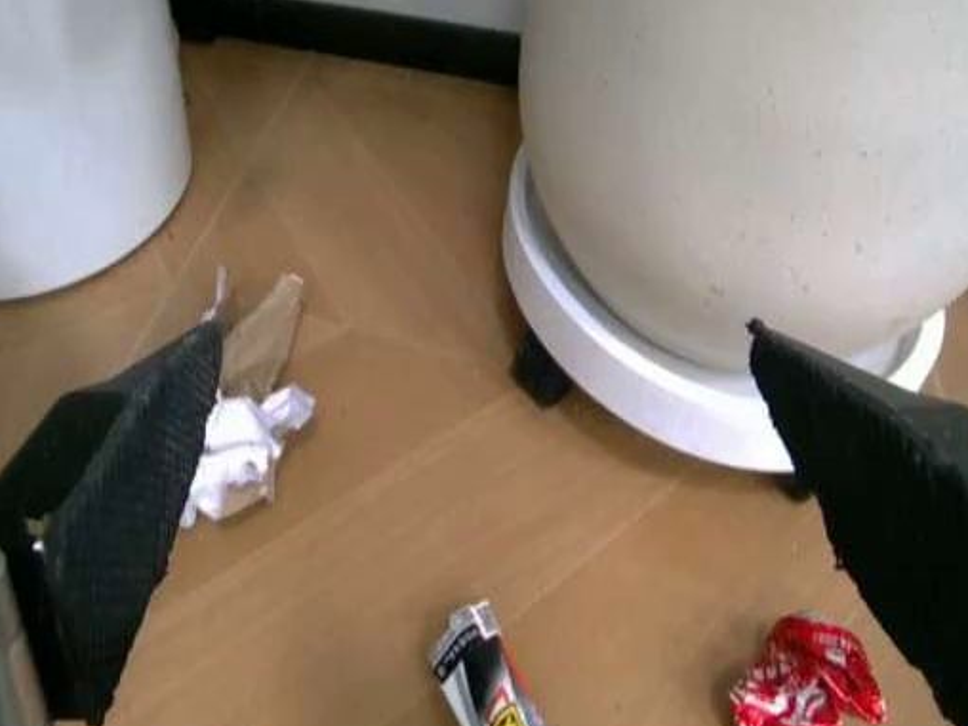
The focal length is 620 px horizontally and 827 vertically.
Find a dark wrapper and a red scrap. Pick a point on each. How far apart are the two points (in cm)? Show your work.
Dark wrapper: at (483, 690), depth ≈ 41.9 cm
Red scrap: at (806, 681), depth ≈ 40.6 cm
Difference in the image plane ≈ 21.4 cm
Depth difference = 41.9 - 40.6 = 1.3 cm
Distance = √(difference in the image plane² + depth difference²) = √(21.4² + 1.3²) = 21.4 cm
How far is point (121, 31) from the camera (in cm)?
60.6
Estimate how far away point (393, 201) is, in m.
0.760
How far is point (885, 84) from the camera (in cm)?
31.3
